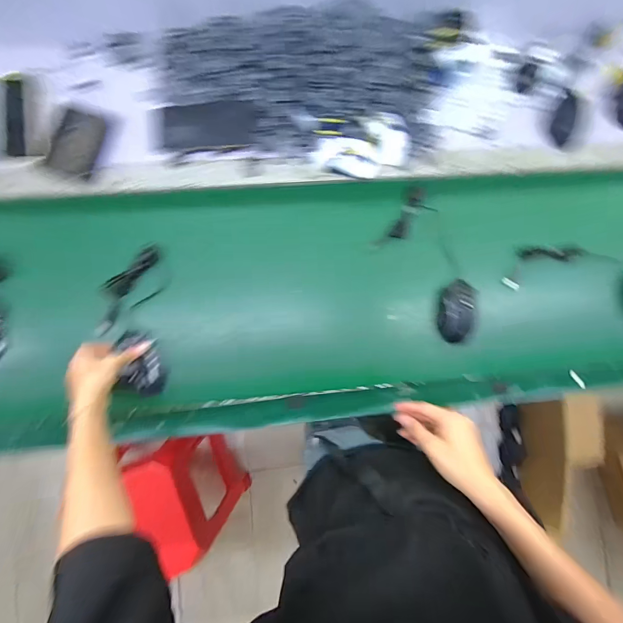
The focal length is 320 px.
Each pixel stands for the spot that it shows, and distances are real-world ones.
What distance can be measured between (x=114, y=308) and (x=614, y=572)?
2.107 meters

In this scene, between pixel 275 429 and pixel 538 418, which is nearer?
pixel 538 418

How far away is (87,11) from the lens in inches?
28.56

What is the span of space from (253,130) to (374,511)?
635 millimetres

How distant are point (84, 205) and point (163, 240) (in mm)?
278

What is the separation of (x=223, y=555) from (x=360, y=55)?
59.67 inches

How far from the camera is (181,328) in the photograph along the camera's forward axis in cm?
56.0

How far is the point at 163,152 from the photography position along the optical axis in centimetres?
58.6

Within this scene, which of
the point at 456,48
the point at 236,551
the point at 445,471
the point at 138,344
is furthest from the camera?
the point at 236,551

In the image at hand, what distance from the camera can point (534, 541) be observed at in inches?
12.72

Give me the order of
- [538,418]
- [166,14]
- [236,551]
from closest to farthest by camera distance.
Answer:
[166,14] < [538,418] < [236,551]

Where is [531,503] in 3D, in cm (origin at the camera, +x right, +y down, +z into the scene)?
(72.4, 63.1, 103.9)

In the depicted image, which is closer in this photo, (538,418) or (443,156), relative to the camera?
(443,156)

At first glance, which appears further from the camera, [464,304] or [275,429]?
[275,429]

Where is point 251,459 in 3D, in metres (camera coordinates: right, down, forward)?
(-0.241, 0.593, 1.262)

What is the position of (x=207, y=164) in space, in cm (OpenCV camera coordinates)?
(-19.9, -28.2, 60.5)

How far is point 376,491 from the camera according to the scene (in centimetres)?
37.4

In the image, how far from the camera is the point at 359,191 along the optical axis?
0.571 m

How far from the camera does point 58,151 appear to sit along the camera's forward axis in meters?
0.554

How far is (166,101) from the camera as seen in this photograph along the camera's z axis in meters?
0.583

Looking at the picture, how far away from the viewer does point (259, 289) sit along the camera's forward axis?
1.837 feet

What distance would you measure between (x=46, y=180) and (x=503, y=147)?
87.6 centimetres

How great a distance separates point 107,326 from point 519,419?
4.141 ft
